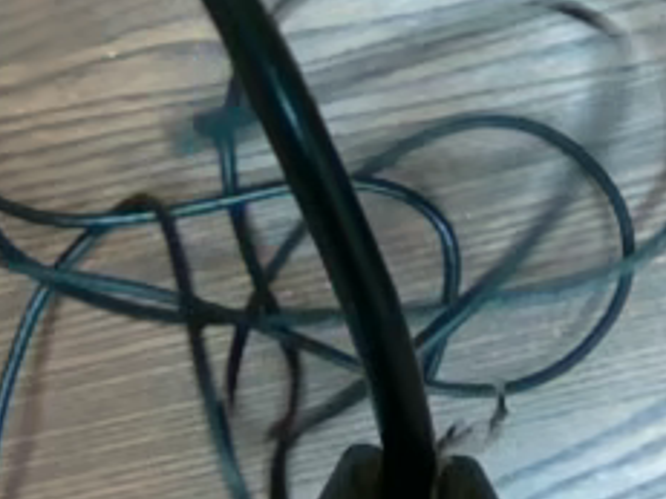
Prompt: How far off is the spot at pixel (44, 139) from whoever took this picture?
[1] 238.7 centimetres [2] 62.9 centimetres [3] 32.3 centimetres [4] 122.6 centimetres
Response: 3

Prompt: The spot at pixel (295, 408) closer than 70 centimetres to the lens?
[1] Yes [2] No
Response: 1

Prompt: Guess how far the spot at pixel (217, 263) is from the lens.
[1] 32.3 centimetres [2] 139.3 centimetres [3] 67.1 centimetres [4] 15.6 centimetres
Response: 1

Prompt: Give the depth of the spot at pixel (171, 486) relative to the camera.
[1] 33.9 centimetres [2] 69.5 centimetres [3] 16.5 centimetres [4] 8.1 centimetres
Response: 1

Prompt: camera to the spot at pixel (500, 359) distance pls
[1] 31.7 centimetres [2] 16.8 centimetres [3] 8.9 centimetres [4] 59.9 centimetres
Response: 1

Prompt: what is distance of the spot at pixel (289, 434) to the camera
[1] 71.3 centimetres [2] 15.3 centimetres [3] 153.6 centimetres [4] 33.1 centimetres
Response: 4

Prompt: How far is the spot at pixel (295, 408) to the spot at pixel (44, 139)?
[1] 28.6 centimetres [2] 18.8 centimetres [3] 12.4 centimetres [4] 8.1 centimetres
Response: 3

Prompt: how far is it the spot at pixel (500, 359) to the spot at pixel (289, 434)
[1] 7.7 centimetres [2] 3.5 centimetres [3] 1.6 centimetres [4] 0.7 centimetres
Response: 1

